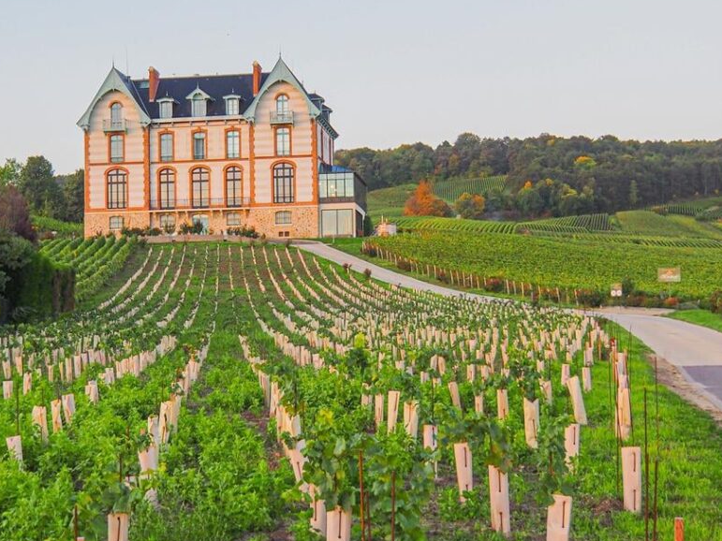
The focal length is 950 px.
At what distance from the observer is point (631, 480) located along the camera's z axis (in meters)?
7.79

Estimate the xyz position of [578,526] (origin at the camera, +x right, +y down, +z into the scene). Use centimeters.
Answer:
(166, 196, 737)

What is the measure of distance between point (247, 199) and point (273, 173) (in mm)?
2883

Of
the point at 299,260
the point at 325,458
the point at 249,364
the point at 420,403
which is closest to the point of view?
the point at 325,458

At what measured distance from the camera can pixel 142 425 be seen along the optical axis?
10.0 meters

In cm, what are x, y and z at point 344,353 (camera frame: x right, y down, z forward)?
(-32, 157, 1805)

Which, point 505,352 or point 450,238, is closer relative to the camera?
point 505,352

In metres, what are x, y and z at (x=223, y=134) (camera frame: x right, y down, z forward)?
(-10.81, -10.69, 74.09)

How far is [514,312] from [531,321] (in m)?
5.12

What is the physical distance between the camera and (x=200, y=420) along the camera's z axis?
1056cm

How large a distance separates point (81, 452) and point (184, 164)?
67187 millimetres

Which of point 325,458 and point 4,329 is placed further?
point 4,329

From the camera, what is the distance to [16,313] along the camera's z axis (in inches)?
1182

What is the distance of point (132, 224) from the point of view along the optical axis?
7376 cm

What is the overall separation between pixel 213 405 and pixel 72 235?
67769 mm

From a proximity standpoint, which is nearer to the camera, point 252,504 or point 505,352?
point 252,504

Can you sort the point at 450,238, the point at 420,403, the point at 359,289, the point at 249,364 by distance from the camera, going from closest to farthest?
the point at 420,403 → the point at 249,364 → the point at 359,289 → the point at 450,238

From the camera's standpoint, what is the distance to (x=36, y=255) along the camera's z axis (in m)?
31.1

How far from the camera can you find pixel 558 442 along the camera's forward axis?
6.96 m

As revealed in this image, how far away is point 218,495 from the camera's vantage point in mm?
7494

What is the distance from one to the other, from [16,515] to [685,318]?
1254 inches

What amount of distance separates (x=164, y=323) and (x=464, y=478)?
24.3m

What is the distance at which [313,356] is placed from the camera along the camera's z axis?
18.5 m
